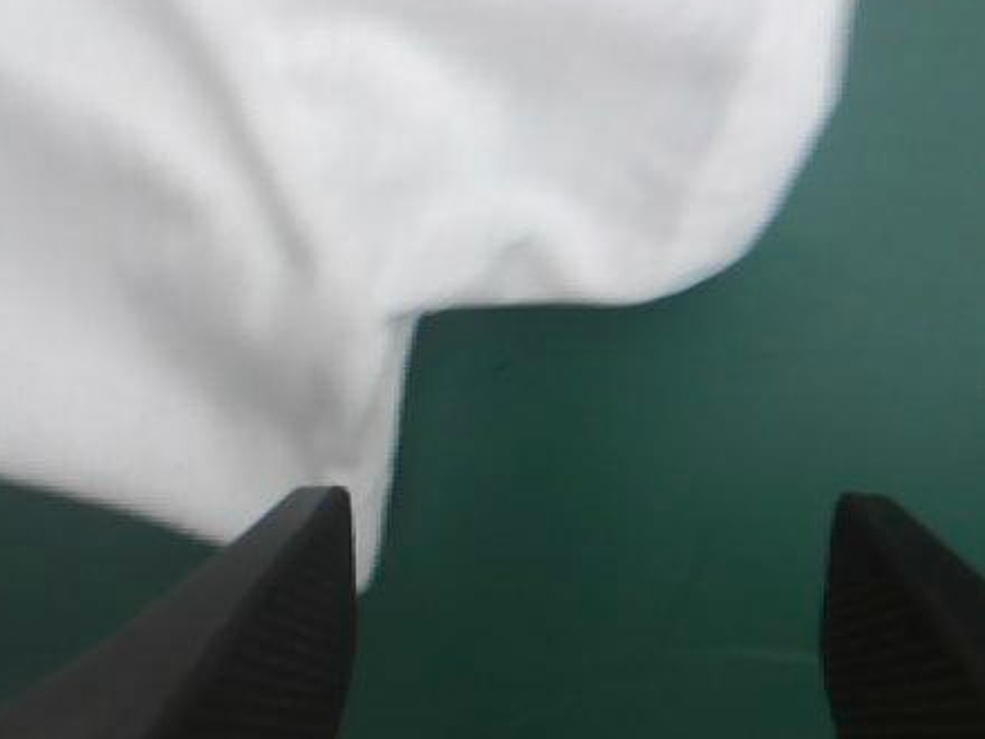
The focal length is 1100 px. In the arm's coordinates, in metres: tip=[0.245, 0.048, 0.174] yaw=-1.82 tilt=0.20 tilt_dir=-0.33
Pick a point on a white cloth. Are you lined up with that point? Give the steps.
White cloth: pixel (247, 83)
Spot straight below the gripper: (579, 367)
Error right in the image ≈ -0.059 m
Error up in the image ≈ 0.053 m
Image right, in the arm's axes = (cos(yaw), sin(yaw)) = (cos(-1.82), sin(-1.82)) = (-0.247, -0.969)
Image up, in the arm's axes = (-sin(yaw), cos(yaw)) = (0.969, -0.247)
Move = error right · image right + error up · image up = -0.059 · (-0.247, -0.969) + 0.053 · (0.969, -0.247) = (0.066, 0.044) m
New position = tip + move = (0.245, 0.048) + (0.066, 0.044) = (0.311, 0.092) m
Distance to move = √(0.066² + 0.044²) = 0.079 m
Lined up (within 0.02 m)? 0.079 ≥ 0.02, so no
